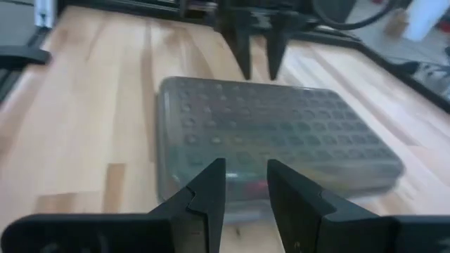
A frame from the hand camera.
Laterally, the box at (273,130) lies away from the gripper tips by 2.8 cm right.
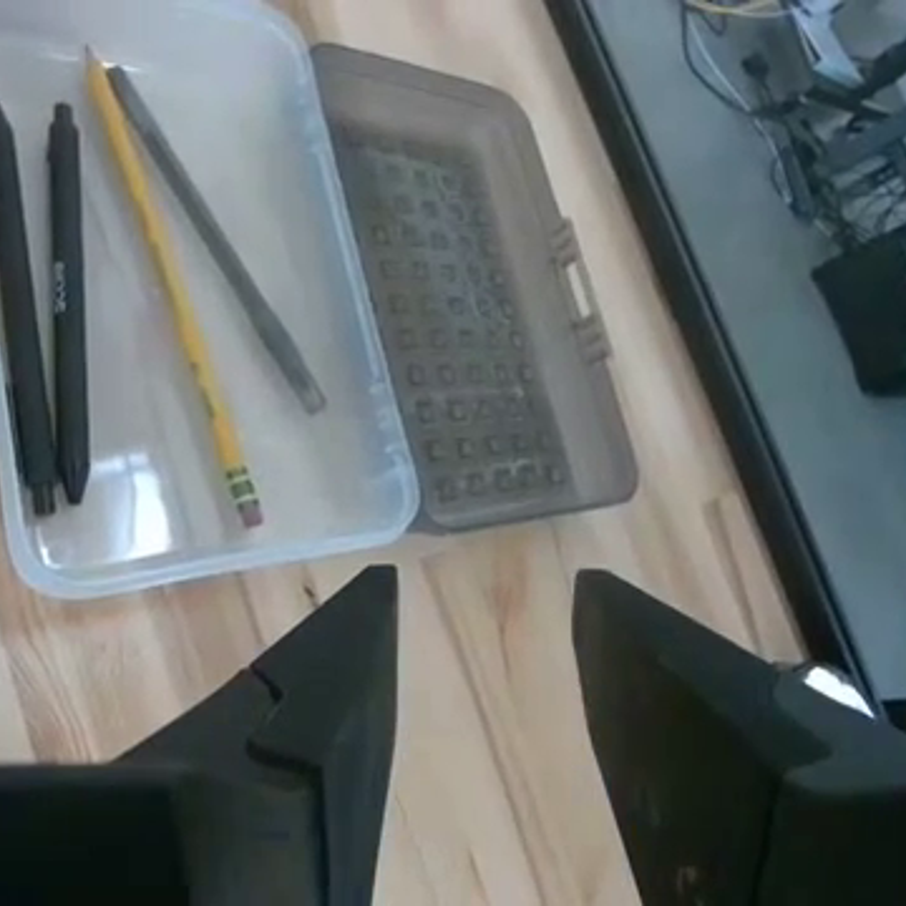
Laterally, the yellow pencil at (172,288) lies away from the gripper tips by 9.7 cm left.
